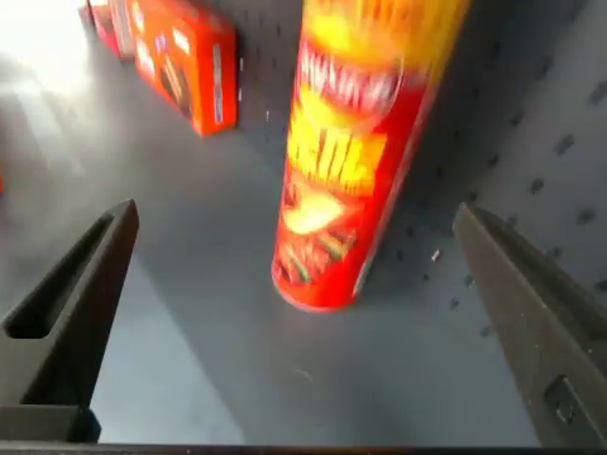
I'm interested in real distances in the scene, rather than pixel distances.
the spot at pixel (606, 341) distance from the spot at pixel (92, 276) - 10.1 cm.
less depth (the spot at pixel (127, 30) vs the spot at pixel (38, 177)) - The spot at pixel (38, 177).
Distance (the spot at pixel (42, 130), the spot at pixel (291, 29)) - 28.5 cm.
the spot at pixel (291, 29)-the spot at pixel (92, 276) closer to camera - The spot at pixel (92, 276).
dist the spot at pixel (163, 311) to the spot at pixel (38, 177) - 19.1 cm.
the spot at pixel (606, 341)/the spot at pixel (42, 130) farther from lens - The spot at pixel (42, 130).
